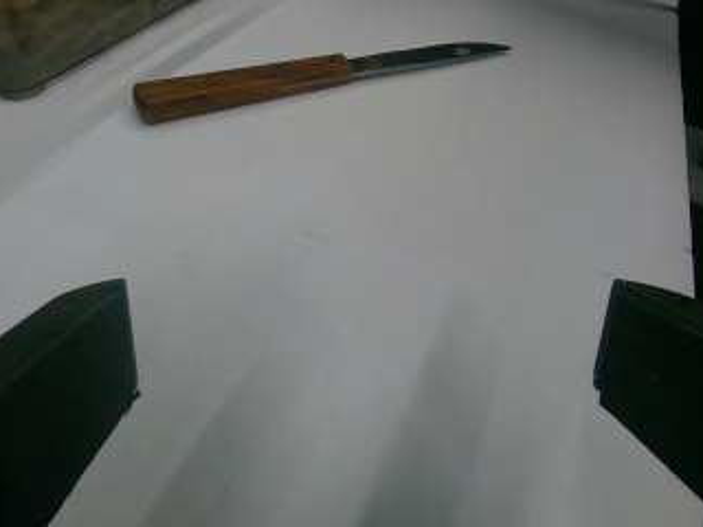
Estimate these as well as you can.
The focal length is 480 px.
Input: Could you estimate how far the knife at pixel (240, 84) is from the camera?
Output: The knife at pixel (240, 84) sits about 199 millimeters away.
Input: I'm trying to figure out if point (293, 374) or point (526, 95) is closer to the camera. Which?
Output: That's point (293, 374).
Input: How much is the distance from the knife at pixel (240, 84) to point (209, 277)?
Output: Approximately 95 millimeters.
Input: I want the one farther from the camera, point (146, 271) or point (497, 42).
Output: Point (497, 42) is the more distant one.
Input: i need the depth for point (209, 277)
Output: About 148 millimeters from the camera.
Input: From this vantage point, how far off is point (359, 332)?
Output: Depth: 146 millimeters.
Input: Estimate how far point (359, 332) lies from point (497, 42) in the physical scene.
Output: About 219 millimeters, straight-line.
Input: So how far away from us is point (521, 464) in this picture?
Output: Roughly 131 millimeters.
